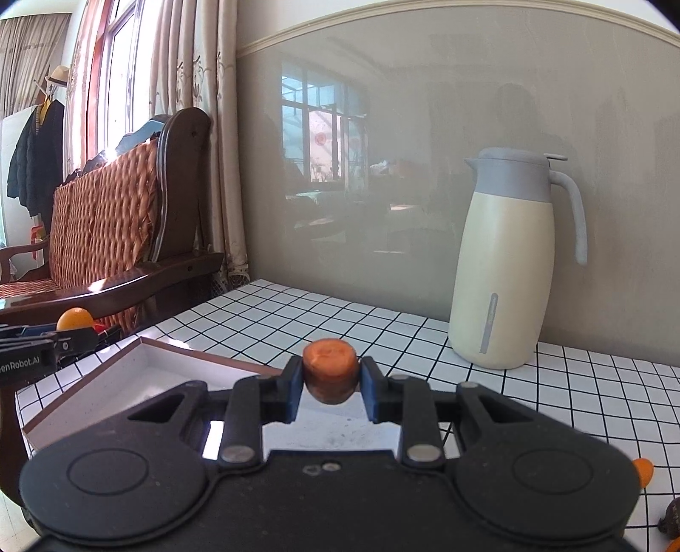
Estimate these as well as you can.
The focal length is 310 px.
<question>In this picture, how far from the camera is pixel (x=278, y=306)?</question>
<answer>55.6 cm</answer>
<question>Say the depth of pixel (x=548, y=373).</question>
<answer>33.5 cm</answer>
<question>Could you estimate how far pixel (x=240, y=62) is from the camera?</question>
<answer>57.8 cm</answer>
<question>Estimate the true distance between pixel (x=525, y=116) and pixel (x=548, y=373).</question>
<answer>36.2 cm</answer>
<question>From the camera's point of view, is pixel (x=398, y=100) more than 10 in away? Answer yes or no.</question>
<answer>yes</answer>
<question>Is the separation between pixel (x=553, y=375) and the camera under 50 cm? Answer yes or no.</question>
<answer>yes</answer>
